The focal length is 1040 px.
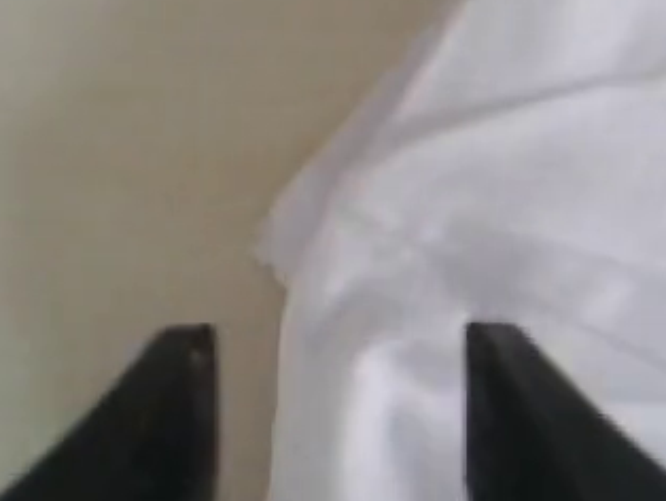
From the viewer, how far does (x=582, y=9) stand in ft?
0.649

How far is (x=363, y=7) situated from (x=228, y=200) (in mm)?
45

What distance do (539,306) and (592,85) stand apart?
1.70 inches

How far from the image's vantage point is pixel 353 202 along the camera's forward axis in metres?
0.198

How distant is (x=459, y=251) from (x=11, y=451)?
93 millimetres

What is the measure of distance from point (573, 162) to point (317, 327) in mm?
58

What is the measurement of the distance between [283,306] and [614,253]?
2.50 inches

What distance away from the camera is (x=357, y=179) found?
0.198m

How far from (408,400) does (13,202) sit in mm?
83

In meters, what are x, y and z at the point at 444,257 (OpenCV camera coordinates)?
(0.021, 0.001, 0.199)

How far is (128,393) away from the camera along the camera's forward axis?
0.326 ft

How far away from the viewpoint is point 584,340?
20.1 cm

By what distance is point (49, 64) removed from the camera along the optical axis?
0.646 ft

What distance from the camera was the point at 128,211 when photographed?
0.656 ft

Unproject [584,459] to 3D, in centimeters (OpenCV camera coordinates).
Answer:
(2.1, 1.7, 8.9)

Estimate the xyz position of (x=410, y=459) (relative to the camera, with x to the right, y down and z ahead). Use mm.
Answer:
(14, 39, 202)

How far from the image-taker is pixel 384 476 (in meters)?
0.202

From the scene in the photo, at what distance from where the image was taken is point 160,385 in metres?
0.101
